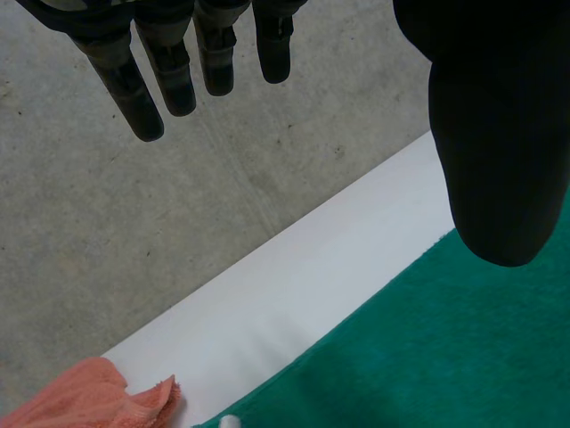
the spot at (8,190)–the spot at (89,351) distance (m): 0.28
the spot at (411,208) camera depth (m): 0.47
proximity winner the spot at (378,149) vs the spot at (89,351): spot at (89,351)
